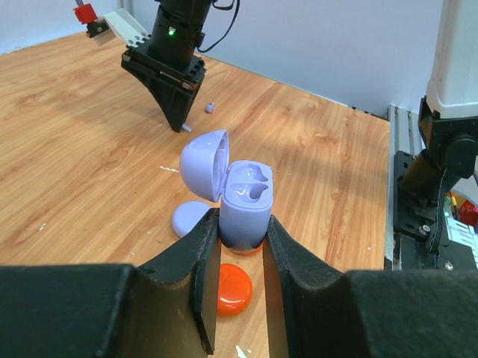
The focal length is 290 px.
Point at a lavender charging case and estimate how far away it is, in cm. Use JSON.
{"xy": [243, 182], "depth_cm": 12.2}
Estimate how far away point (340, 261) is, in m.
0.335
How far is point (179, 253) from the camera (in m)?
0.089
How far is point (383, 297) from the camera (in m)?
0.032
